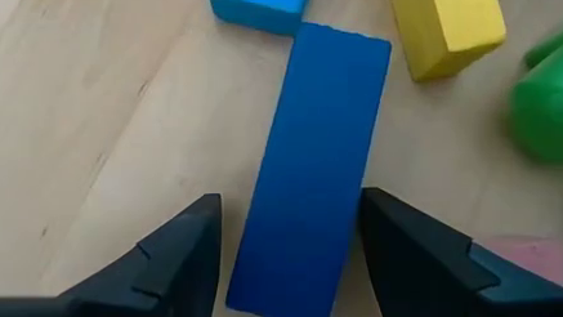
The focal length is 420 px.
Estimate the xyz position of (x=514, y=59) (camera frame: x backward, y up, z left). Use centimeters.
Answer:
(-11.9, 2.7, -6.4)

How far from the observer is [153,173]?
111 millimetres

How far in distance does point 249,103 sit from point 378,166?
0.039m

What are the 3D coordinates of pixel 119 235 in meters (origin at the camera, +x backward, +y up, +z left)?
(-0.108, -0.020, 0.043)

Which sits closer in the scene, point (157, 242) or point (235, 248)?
point (157, 242)

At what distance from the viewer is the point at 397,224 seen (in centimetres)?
8.8

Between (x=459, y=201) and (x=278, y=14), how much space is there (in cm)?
6.8

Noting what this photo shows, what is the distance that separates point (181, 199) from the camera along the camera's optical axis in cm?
11.0

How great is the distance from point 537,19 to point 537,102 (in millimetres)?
37

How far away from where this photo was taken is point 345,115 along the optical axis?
0.100 metres

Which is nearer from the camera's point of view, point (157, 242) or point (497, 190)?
point (157, 242)

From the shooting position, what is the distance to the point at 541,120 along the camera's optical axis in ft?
0.325

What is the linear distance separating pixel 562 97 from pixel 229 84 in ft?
0.255

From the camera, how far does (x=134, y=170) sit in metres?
0.111

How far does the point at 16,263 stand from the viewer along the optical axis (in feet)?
0.348

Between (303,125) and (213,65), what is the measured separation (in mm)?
34

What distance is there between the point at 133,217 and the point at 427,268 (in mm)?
73

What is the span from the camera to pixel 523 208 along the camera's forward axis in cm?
11.5

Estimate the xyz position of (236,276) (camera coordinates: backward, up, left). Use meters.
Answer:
(-0.095, -0.027, 0.010)

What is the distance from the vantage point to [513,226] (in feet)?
0.375
